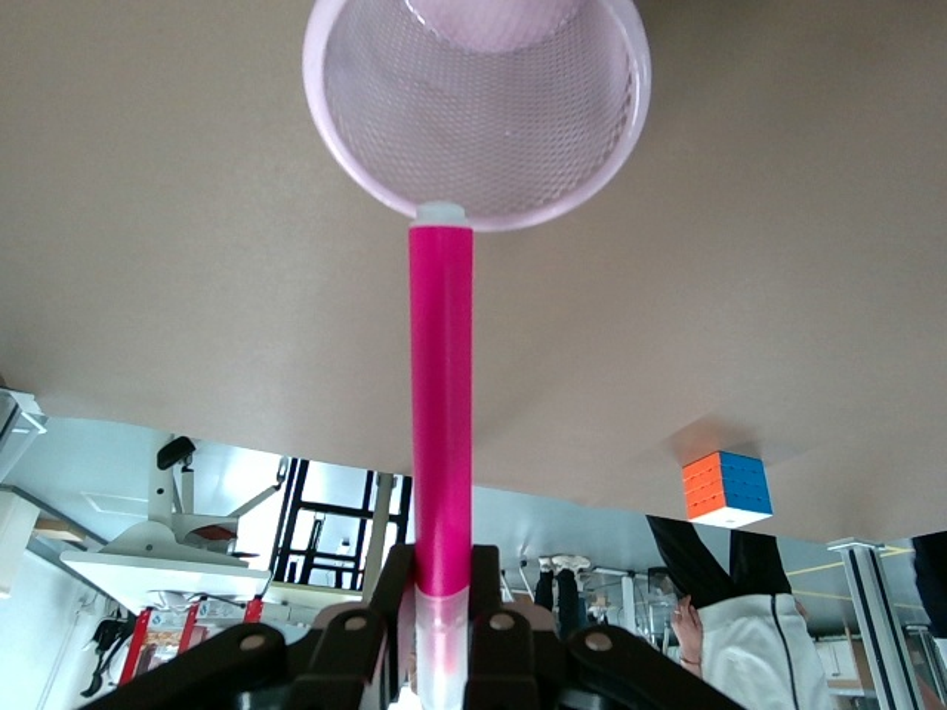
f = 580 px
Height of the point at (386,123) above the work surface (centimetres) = 7
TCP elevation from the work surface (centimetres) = 20
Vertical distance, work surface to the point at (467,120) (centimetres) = 5
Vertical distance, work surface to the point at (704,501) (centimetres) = 4
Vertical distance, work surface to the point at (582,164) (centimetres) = 9
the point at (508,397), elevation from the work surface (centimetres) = 0
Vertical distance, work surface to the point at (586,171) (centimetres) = 9
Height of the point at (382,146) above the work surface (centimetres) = 8
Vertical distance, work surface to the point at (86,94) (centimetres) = 0
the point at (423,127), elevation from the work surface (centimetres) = 6
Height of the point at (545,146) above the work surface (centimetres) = 7
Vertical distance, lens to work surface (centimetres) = 23
